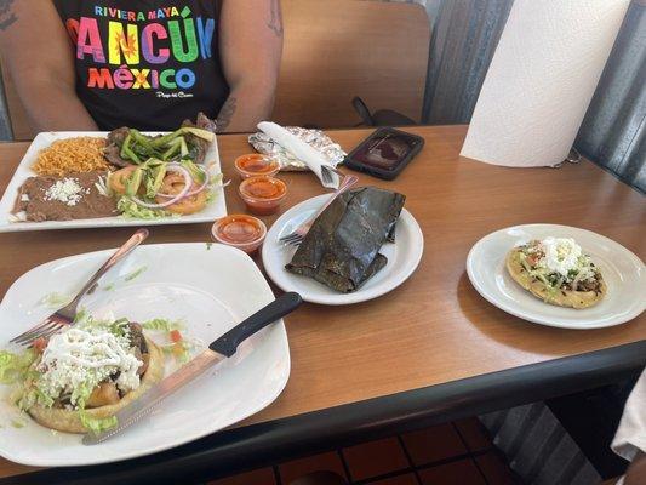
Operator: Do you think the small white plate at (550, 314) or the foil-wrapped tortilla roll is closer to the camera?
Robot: Of the small white plate at (550, 314) and the foil-wrapped tortilla roll, nearest the camera position is the small white plate.
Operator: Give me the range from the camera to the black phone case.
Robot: The black phone case sits 35.0in from the camera.
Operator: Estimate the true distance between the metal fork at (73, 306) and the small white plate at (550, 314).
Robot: Taking depth into account, the metal fork at (73, 306) and the small white plate at (550, 314) are 18.0in apart.
